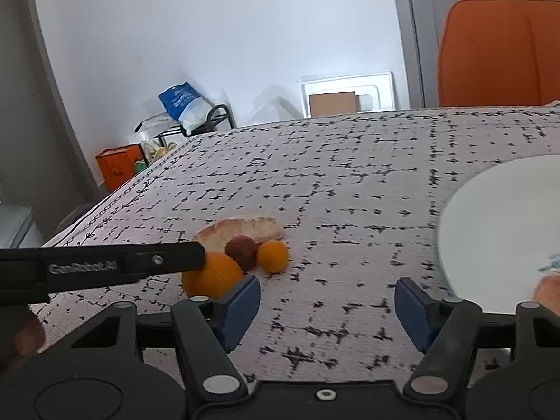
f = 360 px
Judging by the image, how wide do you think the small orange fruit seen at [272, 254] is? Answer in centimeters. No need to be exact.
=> The physical width of the small orange fruit seen at [272, 254] comes out to 2 centimeters.
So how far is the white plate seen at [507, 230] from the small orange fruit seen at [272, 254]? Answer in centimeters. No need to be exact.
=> The white plate seen at [507, 230] and the small orange fruit seen at [272, 254] sit about 16 centimeters from each other.
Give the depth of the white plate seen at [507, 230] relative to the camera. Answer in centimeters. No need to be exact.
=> In camera coordinates, the white plate seen at [507, 230] has a depth of 22 centimeters.
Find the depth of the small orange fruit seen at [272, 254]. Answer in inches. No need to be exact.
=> In this image, the depth of the small orange fruit seen at [272, 254] is roughly 10 inches.
